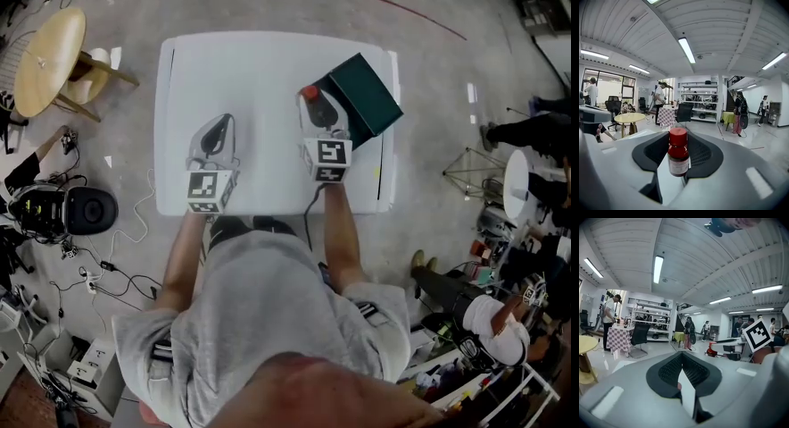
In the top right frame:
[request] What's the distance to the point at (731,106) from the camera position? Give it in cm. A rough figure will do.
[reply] It's about 537 centimeters away.
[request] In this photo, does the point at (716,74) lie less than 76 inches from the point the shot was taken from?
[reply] no
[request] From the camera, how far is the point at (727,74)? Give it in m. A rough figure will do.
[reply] Maybe 2.86 meters.
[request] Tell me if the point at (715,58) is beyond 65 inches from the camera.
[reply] yes
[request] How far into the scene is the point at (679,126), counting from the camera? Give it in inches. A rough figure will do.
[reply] The point at (679,126) sits about 100 inches away.
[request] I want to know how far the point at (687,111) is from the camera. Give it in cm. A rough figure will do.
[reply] 194 centimeters, roughly.
